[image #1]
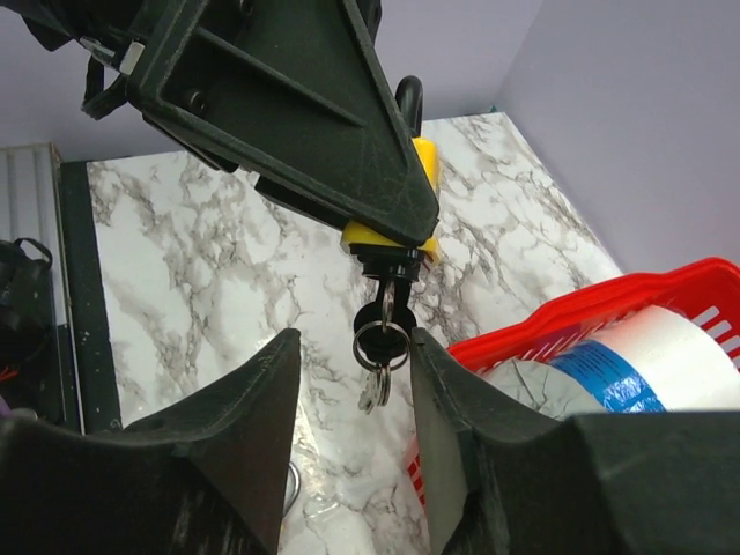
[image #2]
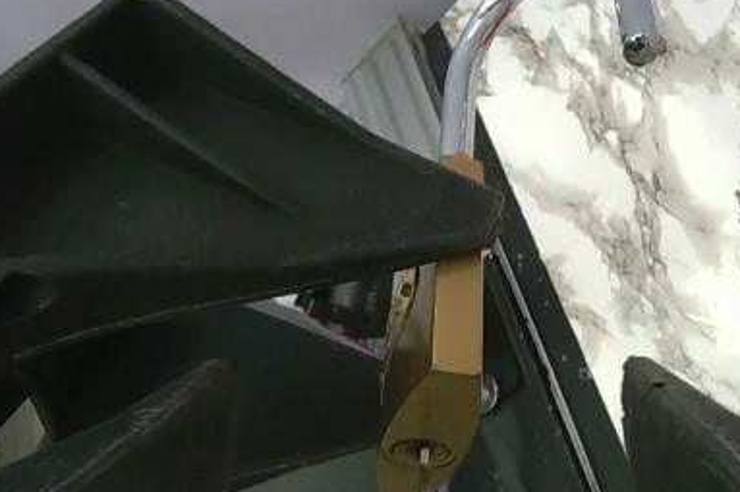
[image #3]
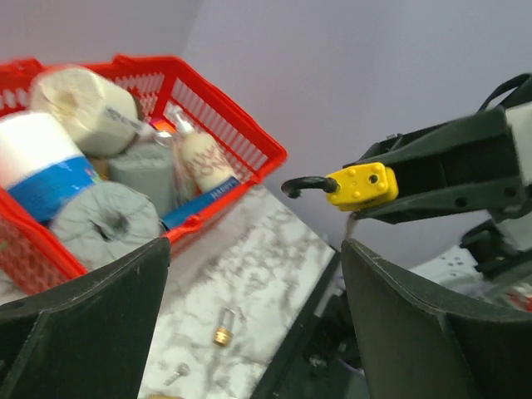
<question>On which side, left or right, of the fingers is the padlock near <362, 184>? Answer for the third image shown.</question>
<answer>right</answer>
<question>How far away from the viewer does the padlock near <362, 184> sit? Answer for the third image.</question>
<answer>23.0 cm</answer>
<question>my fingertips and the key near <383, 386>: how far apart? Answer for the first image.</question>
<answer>1.9 cm</answer>
